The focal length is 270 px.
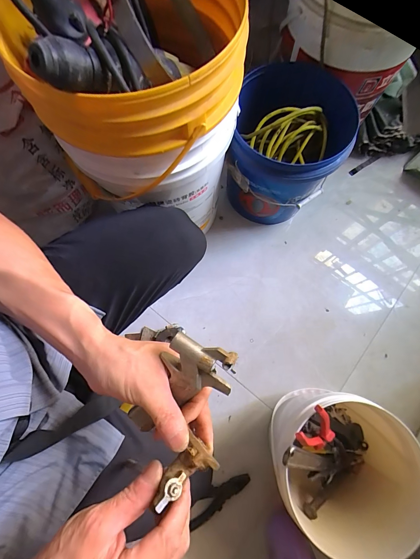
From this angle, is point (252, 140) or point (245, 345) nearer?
point (252, 140)

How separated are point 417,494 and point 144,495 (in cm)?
45.8

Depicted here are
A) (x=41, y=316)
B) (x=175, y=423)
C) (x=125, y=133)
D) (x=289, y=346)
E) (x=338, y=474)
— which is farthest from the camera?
(x=289, y=346)

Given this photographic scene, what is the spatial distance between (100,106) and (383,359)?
0.77m

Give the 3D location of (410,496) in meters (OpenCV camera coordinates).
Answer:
(0.324, 0.352, 0.436)

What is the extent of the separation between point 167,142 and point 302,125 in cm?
37.6

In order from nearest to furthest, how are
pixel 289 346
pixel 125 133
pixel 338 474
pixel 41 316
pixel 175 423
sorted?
pixel 175 423
pixel 41 316
pixel 125 133
pixel 338 474
pixel 289 346

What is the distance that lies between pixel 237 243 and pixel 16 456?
61.5cm

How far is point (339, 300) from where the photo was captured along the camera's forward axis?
2.325 feet

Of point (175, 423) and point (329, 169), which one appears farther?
point (329, 169)

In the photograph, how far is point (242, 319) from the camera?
70.5 cm

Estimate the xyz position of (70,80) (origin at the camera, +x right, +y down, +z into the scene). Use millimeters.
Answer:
(-137, -196, 266)

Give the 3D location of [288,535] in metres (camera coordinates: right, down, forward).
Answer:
(0.145, 0.473, 0.497)

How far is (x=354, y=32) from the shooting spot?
51.2 cm

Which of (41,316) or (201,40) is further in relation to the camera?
(201,40)

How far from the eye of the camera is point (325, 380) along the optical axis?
65.9 cm

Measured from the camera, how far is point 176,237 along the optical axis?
0.44 m

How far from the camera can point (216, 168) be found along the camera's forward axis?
19.94 inches

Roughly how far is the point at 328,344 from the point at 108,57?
69.3 cm

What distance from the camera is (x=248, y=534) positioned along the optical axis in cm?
55.1

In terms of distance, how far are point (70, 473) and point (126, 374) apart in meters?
0.25

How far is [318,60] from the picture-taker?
1.924 feet

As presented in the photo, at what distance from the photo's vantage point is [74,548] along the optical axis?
202 millimetres
